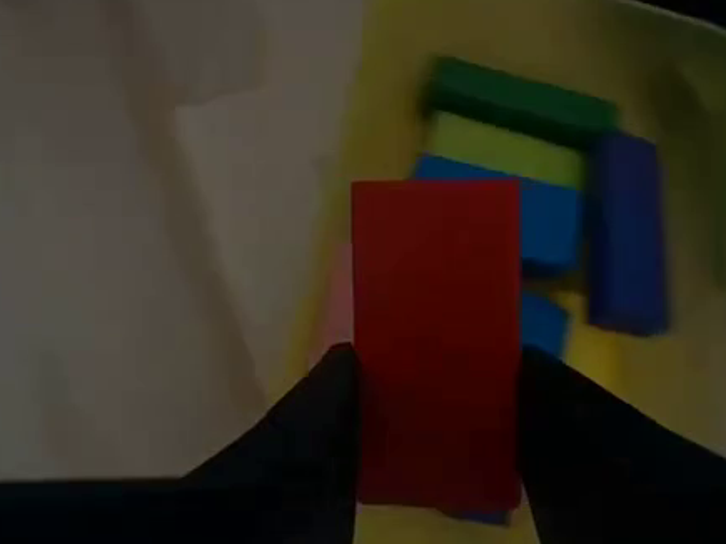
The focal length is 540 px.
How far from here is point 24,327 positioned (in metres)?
0.20

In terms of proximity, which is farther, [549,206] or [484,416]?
[549,206]

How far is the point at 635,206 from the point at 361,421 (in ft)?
0.49

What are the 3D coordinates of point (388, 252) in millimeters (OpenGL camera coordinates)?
(4, 3, -94)

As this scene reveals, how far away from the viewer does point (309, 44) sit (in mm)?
227

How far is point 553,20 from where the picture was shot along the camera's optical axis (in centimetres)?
18.3

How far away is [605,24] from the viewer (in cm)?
18.0

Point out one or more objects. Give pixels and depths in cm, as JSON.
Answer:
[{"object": "red bar", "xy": [438, 334], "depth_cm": 9.2}]

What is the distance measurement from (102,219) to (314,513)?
0.579 ft

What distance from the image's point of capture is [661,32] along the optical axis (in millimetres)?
175

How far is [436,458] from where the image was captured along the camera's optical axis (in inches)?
3.62

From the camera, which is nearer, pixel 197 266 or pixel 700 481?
pixel 700 481

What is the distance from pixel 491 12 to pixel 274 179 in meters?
0.10

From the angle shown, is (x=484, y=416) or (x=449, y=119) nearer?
(x=484, y=416)

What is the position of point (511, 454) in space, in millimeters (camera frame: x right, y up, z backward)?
(25, -31, -90)

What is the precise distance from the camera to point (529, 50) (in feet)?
0.65

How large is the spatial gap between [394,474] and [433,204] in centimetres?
4.7

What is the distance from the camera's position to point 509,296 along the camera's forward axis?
9.1 centimetres
